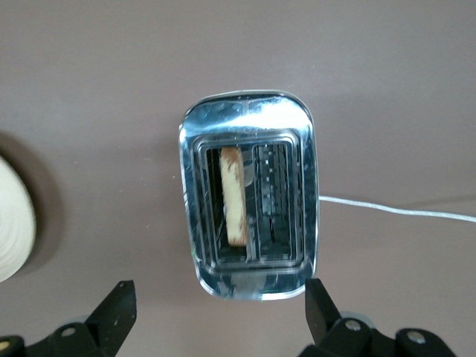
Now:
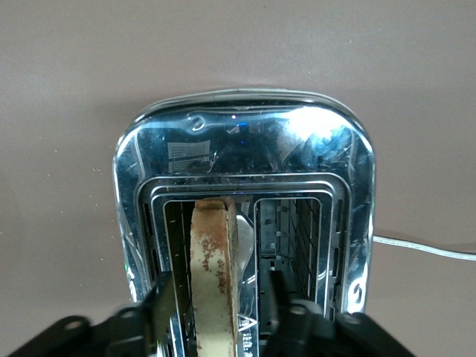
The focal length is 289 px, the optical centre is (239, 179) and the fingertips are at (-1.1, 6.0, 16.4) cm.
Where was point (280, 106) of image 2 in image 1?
[263, 97]
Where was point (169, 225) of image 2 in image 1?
[207, 163]
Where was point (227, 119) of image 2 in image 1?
[237, 104]
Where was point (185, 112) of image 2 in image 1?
[216, 102]
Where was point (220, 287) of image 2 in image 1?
[236, 179]
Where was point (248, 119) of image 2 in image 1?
[247, 104]
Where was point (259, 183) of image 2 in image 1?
[254, 137]
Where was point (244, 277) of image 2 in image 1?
[248, 192]
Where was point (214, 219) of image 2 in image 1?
[232, 151]
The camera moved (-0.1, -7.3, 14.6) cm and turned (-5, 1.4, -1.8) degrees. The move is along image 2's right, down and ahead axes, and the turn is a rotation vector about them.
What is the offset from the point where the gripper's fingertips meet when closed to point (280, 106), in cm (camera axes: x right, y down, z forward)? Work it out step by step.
In image 1: (263, 97)
Lens distortion: small
With the camera's turn undone = (263, 97) rotated by (5, -1.4, 1.8) degrees = (260, 70)
Parallax in y = 70 - 106 = -36 px
Pixels from centre = 70 - 179 = -109 px
Depth = (focal length * move down - pixels from centre * move ahead) / parallax = (289 * (-7.3) - (-109) * 14.6) / (-36) = (-2109.7 - (-1591.4)) / (-36) = -518.3 / (-36) = 14.4 cm
Right of the camera = (x - centre x) * depth / focal length = (280 - 239) * 14.4 / 289 = 2.0 cm
Down from the camera = (y - centre y) * depth / focal length = (106 - 179) * 14.4 / 289 = -3.6 cm
Offset = (right, down, depth) - fingertips = (2.0, -3.6, 14.4) - (-1.1, 6.0, 16.4) = (3.1, -9.6, -2.0) cm
Between the fingers? no
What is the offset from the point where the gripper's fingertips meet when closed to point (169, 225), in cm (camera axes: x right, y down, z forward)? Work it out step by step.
In image 1: (207, 163)
Lens distortion: small
With the camera's turn undone = (207, 163) rotated by (5, -1.4, 1.8) degrees = (200, 136)
Parallax in y = 136 - 225 = -89 px
Pixels from centre = 136 - 179 = -43 px
Depth = (focal length * move down - pixels from centre * move ahead) / parallax = (289 * (-7.3) - (-43) * 14.6) / (-89) = (-2109.7 - (-627.8)) / (-89) = -1481.9 / (-89) = 16.7 cm
Right of the camera = (x - centre x) * depth / focal length = (169 - 239) * 16.7 / 289 = -4.0 cm
Down from the camera = (y - centre y) * depth / focal length = (225 - 179) * 16.7 / 289 = 2.7 cm
Offset = (right, down, depth) - fingertips = (-4.0, 2.7, 16.7) - (-1.1, 6.0, 16.4) = (-2.9, -3.3, 0.3) cm
Between the fingers? no
